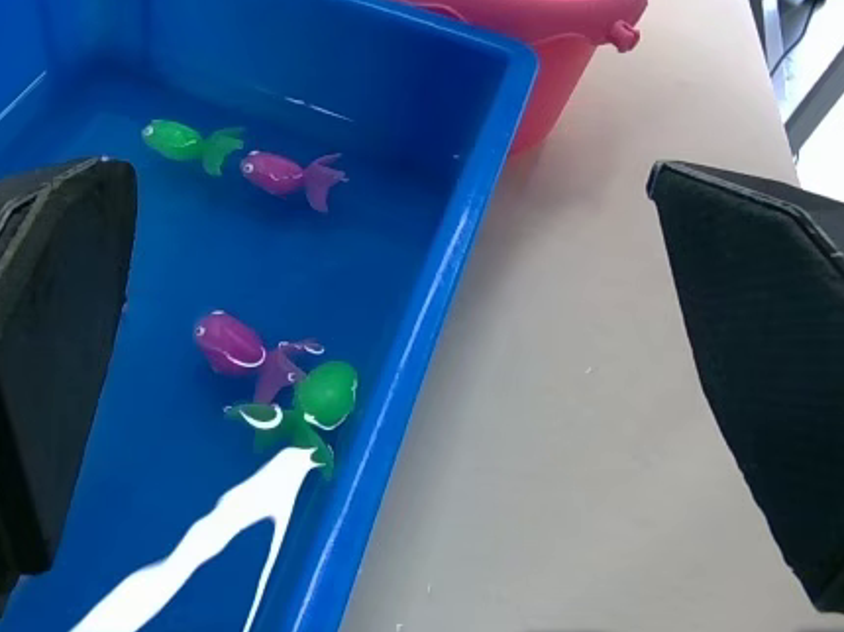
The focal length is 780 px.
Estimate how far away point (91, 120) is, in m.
0.320
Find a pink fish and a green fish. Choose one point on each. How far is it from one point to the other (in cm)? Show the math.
Pink fish: at (293, 175), depth ≈ 29.7 cm
Green fish: at (313, 403), depth ≈ 24.2 cm
Offset in the image plane ≈ 7.5 cm
Depth offset = 29.7 − 24.2 = 5.5 cm
Total distance = √(offset in the image plane² + depth offset²) = √(7.5² + 5.5²) = 9.3 cm
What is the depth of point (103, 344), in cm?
8.5
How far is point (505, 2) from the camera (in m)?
0.296
